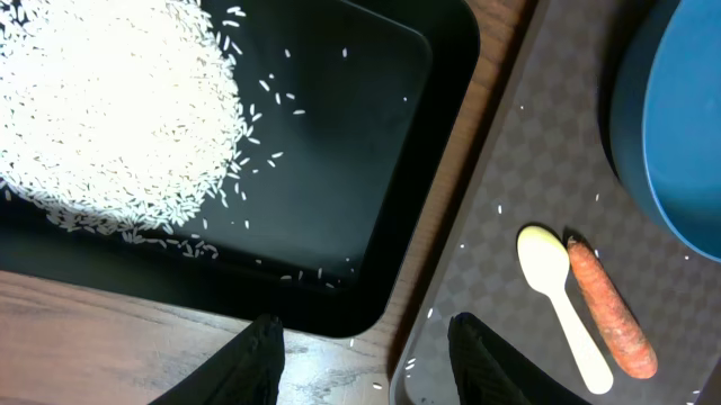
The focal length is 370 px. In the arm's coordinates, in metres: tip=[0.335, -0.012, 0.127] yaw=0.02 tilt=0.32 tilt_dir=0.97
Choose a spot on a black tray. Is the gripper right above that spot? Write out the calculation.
Black tray: at (331, 207)
Going straight down, the gripper lands at: (319, 216)
Error right in the picture ≈ 0.007 m
Error up in the picture ≈ 0.006 m
Picture right, in the arm's axes = (cos(yaw), sin(yaw)) = (cos(0.02), sin(0.02)) = (1.000, 0.020)
Picture up, in the arm's axes = (-sin(yaw), cos(yaw)) = (-0.020, 1.000)
Move = error right · picture right + error up · picture up = 0.007 · (1.000, 0.020) + 0.006 · (-0.020, 1.000) = (0.007, 0.006) m
Target = tip + move = (0.335, -0.012) + (0.007, 0.006) = (0.342, -0.006) m
Length of the move = √(0.007² + 0.006²) = 0.009 m
Lined up (within 0.02 m)? 0.009 < 0.02, so yes
